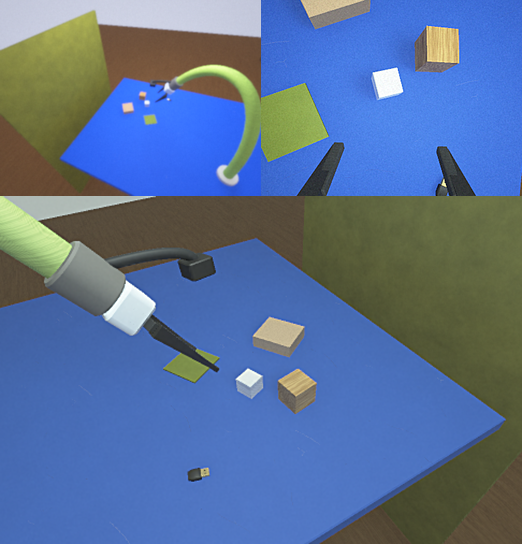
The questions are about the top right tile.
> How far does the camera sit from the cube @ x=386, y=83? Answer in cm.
19.9
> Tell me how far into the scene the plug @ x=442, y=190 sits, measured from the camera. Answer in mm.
221
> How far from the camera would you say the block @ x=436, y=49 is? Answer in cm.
20.4
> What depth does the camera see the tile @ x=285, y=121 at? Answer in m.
0.199
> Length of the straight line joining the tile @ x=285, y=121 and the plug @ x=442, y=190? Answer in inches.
9.7
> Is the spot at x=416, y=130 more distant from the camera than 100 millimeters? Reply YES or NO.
YES
